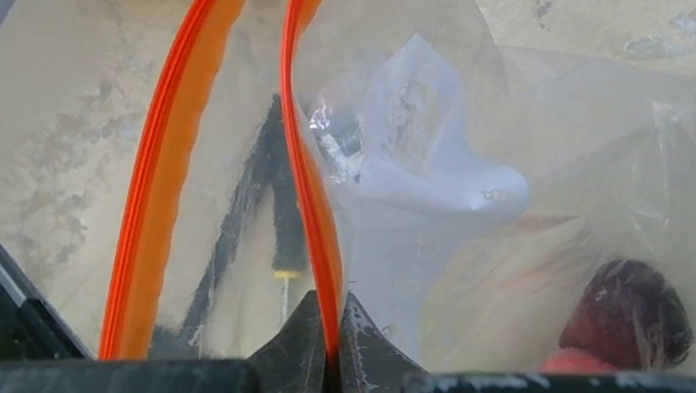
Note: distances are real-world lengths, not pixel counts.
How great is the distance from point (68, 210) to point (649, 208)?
1.406 ft

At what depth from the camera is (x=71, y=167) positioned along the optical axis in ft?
1.65

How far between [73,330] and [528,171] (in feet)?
1.18

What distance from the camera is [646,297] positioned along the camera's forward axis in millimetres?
306

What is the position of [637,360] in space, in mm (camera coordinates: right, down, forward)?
(139, 79, 295)

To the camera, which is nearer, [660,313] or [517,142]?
[660,313]

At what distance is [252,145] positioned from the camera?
1.380 ft

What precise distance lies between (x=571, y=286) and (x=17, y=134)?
0.49 m

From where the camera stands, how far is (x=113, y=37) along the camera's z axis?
0.51 meters

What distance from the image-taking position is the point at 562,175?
1.109 ft

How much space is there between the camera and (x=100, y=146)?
49.0cm

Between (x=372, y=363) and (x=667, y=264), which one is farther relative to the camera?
(x=667, y=264)

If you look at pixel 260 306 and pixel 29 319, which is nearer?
pixel 260 306

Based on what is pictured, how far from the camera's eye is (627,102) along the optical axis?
32.7 centimetres

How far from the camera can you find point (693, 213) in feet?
1.01

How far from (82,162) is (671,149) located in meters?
0.43

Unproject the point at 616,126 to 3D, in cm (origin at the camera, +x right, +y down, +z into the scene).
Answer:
(14.8, -3.9, 32.9)

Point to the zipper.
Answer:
(138, 230)
